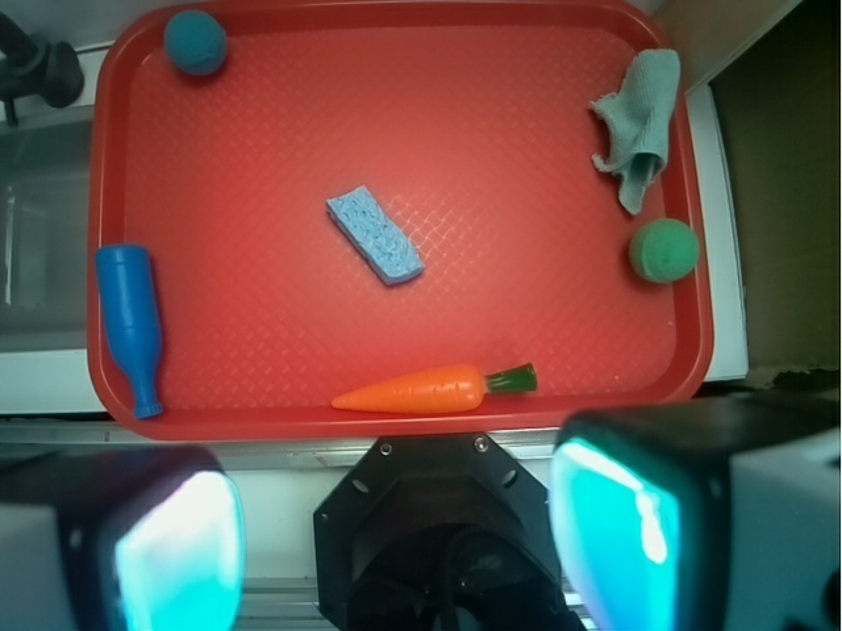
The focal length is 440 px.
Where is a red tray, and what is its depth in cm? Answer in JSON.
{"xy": [394, 78], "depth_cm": 29.9}
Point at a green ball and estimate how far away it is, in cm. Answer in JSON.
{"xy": [662, 250], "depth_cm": 26.6}
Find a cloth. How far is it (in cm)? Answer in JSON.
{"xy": [641, 120], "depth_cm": 27.0}
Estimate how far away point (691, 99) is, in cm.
30.6
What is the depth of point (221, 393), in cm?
28.1
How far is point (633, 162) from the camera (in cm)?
27.6
